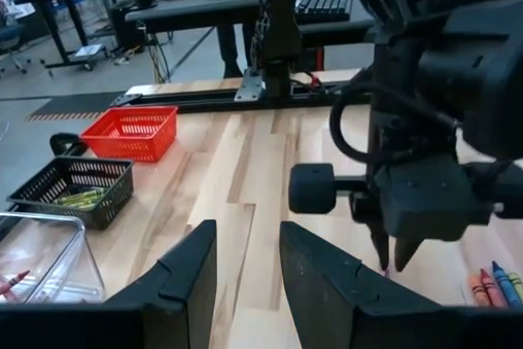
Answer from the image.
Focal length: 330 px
Q: To hold on to the orange crayon at (480,295) with a single half-width crop, which side should I cut away, right or left?
A: left
Q: If the gripper closed right now aiming at the yellow crayon at (515,278), on which side of the gripper, from the camera's view, would the yellow crayon at (515,278) be left behind, left or right?
A: right
